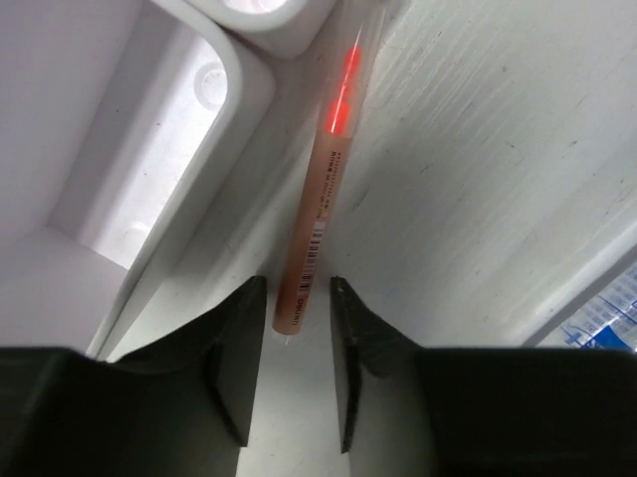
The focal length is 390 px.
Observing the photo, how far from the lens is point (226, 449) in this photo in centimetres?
8.0

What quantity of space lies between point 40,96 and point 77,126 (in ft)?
0.080

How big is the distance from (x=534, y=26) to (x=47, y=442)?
0.151 m

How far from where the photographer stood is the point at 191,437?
0.210ft

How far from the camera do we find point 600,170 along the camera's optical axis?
0.441 feet

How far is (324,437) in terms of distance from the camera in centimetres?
17.9

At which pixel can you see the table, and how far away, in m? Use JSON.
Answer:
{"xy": [477, 199], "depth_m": 0.139}

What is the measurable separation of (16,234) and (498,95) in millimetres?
164

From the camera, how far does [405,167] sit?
0.135m

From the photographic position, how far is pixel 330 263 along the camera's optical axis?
14.8cm

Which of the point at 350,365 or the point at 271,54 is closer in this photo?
the point at 350,365

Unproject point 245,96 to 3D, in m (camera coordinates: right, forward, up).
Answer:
(-0.011, 0.067, 0.025)

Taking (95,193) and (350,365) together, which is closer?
(350,365)

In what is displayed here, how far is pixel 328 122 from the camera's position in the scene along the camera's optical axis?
0.123 m

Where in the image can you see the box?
[248, 71]

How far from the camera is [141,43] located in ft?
0.388

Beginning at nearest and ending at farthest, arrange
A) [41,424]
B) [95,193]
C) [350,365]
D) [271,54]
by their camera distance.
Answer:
[41,424] < [350,365] < [271,54] < [95,193]

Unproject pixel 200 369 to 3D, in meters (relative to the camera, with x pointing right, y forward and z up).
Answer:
(-0.018, 0.063, -0.020)

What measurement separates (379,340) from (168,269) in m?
0.082
